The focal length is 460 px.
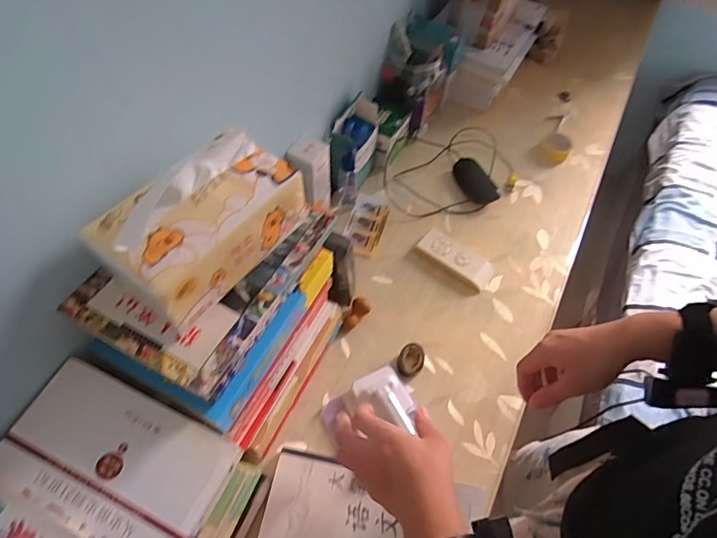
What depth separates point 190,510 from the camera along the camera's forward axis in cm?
35.5

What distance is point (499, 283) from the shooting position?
73.9 centimetres

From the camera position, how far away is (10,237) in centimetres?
122.4

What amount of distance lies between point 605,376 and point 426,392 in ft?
0.820

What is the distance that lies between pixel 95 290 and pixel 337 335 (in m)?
0.344

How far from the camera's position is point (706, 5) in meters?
1.329

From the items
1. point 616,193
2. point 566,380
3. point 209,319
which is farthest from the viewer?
point 616,193

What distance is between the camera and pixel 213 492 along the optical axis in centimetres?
36.8

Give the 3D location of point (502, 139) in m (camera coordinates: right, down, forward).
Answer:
(0.286, -0.255, 0.919)

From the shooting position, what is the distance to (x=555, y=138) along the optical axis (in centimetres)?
93.7

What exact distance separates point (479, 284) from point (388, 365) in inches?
8.32

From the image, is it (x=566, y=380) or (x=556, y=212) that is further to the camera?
(x=556, y=212)

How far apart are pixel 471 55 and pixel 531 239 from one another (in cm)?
39.8

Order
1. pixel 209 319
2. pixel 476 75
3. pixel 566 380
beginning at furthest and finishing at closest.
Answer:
pixel 476 75, pixel 566 380, pixel 209 319

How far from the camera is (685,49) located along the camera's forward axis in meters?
1.369

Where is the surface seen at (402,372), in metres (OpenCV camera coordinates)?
(0.062, 0.148, 0.639)

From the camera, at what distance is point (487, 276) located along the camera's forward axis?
2.423ft

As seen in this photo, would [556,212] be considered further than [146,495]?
Yes

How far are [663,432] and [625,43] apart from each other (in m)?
1.248

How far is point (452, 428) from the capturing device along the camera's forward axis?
0.608m

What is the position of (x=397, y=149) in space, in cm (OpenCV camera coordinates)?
(7.4, -22.2, 87.1)

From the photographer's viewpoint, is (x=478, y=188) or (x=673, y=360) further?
(x=478, y=188)

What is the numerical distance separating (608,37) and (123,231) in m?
1.361
